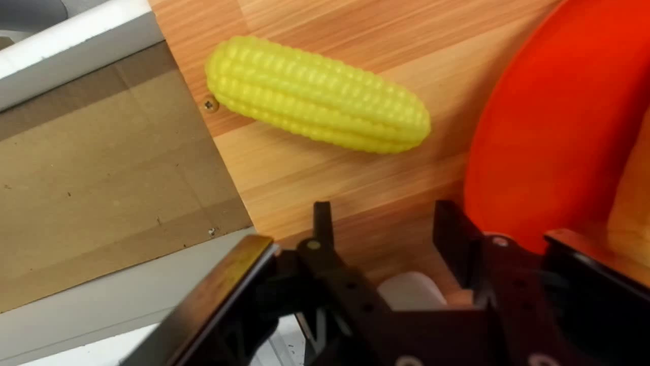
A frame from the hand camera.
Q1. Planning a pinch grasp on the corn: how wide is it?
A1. 3.1 centimeters or so.

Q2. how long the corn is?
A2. 8.9 centimeters or so.

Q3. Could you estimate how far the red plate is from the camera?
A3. I'd estimate 15.6 centimeters.

